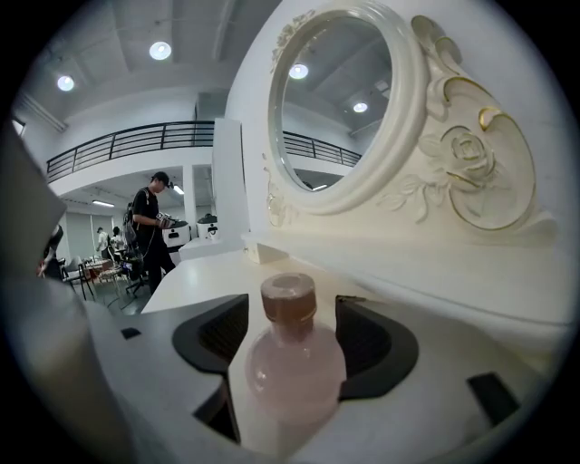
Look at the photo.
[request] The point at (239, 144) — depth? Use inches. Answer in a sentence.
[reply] Along the camera's viewing axis, the point at (239, 144) is 43.8in out.
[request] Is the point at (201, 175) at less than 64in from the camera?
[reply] No
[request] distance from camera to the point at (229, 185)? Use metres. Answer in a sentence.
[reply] From the lens, the point at (229, 185) is about 1.093m away.
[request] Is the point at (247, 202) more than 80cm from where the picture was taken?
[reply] Yes
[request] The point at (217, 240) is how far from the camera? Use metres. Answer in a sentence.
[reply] The camera is separated from the point at (217, 240) by 1.185m.
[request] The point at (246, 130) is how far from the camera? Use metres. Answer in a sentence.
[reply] The point at (246, 130) sits 0.931m from the camera.
